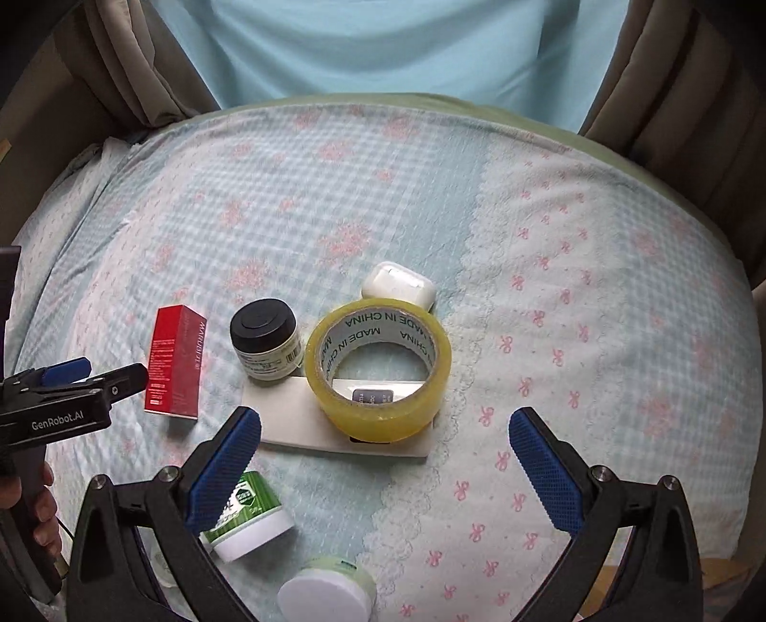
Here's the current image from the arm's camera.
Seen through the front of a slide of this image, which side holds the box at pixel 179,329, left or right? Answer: Left.
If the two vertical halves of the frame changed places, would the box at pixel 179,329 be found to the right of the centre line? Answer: Yes.
